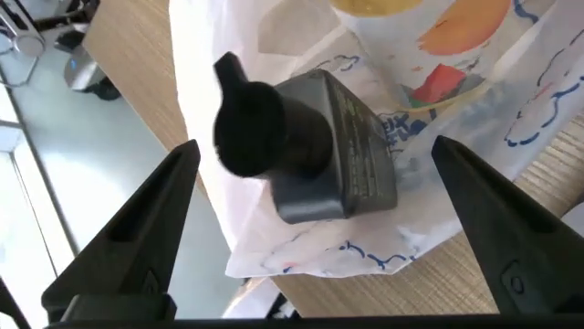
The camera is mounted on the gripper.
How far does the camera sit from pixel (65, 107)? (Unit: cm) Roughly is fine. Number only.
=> 195
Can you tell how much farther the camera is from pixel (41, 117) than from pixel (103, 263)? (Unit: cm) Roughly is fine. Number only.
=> 202
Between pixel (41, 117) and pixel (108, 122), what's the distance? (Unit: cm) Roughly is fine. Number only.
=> 81
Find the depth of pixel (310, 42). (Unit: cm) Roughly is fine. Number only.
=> 23
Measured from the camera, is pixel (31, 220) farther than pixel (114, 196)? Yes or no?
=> yes
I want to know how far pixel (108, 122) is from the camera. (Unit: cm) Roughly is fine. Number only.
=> 170
